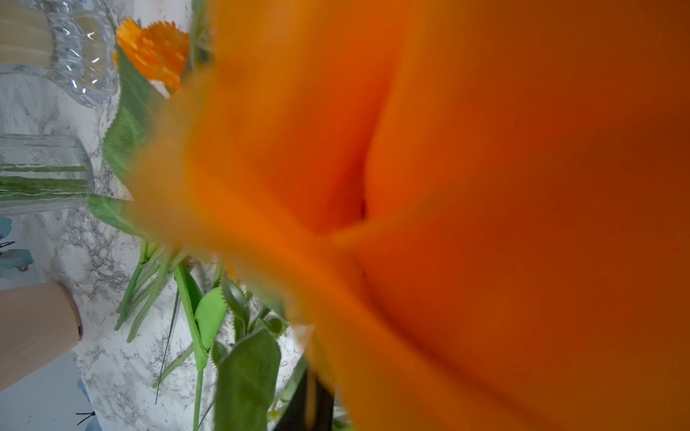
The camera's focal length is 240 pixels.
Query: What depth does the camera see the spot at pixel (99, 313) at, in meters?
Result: Roughly 0.340 meters
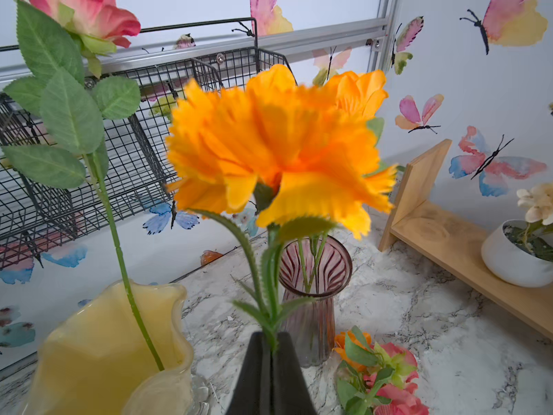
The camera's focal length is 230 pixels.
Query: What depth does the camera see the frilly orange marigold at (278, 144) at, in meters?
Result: Roughly 0.066 meters
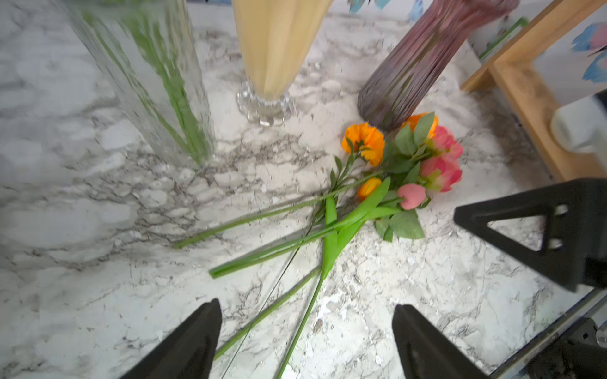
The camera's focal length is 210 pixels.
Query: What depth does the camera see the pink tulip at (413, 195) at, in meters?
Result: Roughly 0.329 meters
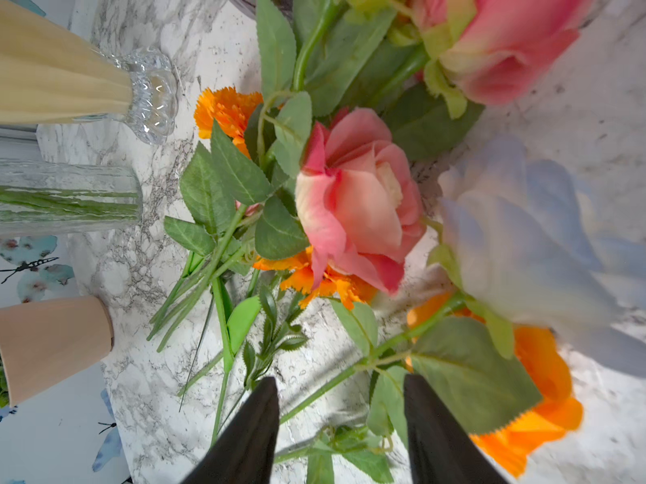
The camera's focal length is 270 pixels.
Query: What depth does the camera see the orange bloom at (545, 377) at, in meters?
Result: Roughly 0.104 meters
